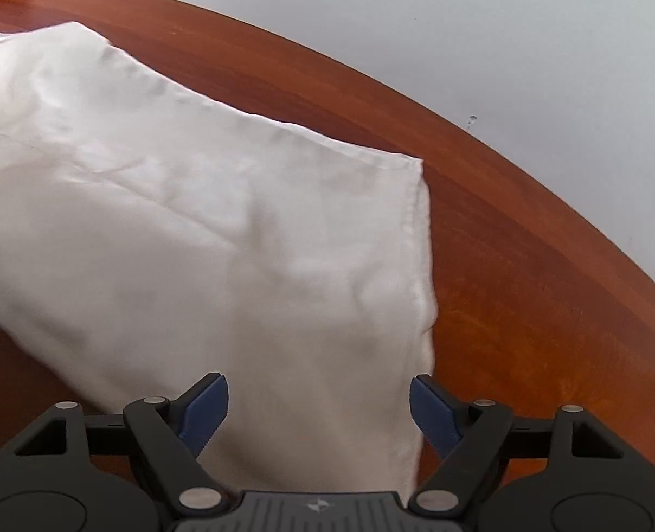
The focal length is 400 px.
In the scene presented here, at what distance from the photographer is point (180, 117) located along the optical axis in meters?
0.27

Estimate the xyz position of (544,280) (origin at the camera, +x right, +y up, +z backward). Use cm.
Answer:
(18.9, -1.0, -32.0)

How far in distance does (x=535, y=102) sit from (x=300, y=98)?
0.956ft

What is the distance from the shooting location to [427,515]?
0.05m

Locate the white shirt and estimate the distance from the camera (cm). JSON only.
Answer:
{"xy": [179, 220], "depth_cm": 22.6}

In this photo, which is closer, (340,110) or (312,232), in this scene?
(312,232)

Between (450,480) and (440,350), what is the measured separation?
190 mm

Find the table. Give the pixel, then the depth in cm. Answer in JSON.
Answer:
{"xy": [547, 297], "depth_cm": 31.1}

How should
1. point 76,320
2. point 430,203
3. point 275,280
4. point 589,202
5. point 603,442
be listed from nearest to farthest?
point 603,442 → point 76,320 → point 275,280 → point 430,203 → point 589,202

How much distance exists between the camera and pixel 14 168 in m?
0.20

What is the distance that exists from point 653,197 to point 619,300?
193 millimetres

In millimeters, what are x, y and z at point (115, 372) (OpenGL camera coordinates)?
(-103, -51, -173)

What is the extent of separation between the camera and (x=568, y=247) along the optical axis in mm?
364

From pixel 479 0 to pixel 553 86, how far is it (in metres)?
0.13

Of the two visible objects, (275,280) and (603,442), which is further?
(275,280)

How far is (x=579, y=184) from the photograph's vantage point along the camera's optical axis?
0.45m

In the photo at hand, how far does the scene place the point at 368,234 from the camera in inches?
10.68

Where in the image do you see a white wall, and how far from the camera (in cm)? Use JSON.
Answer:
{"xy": [439, 15], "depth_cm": 39.7}

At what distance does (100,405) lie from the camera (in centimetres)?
16.4

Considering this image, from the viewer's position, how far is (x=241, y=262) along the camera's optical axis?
0.23m
